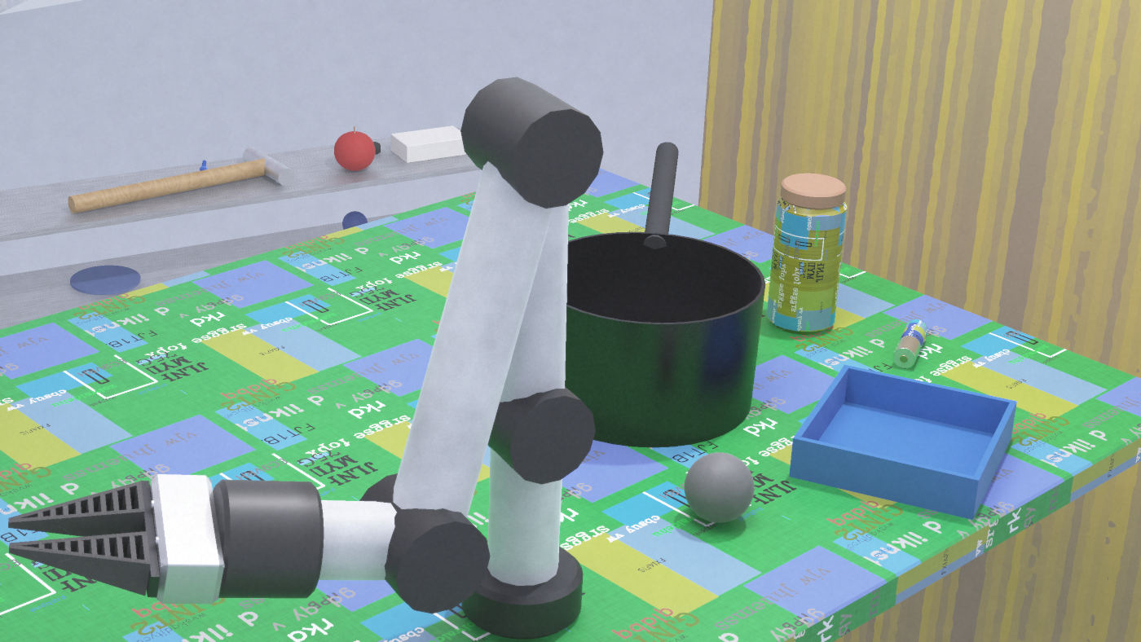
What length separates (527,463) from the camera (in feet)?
4.171

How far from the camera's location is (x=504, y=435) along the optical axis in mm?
1265

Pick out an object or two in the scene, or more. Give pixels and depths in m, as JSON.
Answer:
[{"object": "tray", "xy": [904, 441], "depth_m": 1.617}, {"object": "ball", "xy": [719, 487], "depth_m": 1.455}]

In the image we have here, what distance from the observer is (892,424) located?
1.644 meters

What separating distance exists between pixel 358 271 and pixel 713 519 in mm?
580

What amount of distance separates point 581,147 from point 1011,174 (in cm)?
99.9

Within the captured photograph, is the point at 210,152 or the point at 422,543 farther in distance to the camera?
the point at 210,152

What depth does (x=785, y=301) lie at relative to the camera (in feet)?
5.903

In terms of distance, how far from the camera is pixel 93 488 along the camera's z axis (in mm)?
1496

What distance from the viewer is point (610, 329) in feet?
5.095

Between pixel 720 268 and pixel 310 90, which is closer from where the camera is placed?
pixel 720 268

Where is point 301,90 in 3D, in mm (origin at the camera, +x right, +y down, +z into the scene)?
(-758, -651, 5369)

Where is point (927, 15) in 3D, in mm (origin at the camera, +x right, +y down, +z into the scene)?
(393, -336, 2098)

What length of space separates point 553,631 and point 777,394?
0.439 metres

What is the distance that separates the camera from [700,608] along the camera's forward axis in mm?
1376

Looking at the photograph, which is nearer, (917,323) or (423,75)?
(917,323)

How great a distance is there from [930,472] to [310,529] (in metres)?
0.560

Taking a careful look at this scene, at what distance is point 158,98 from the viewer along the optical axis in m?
5.246
